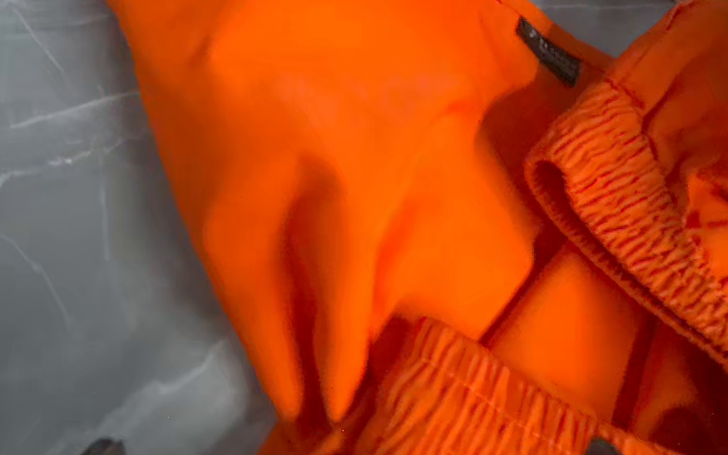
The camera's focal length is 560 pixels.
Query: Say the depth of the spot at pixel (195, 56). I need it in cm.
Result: 17.1
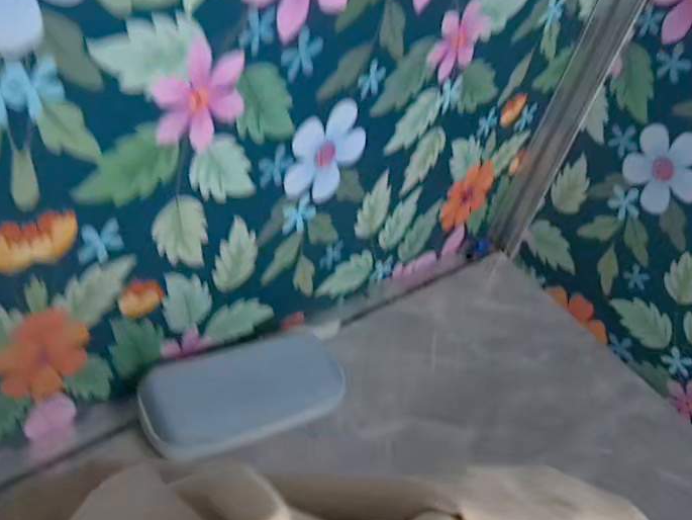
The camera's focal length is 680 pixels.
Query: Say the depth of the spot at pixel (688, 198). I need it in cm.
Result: 74.3
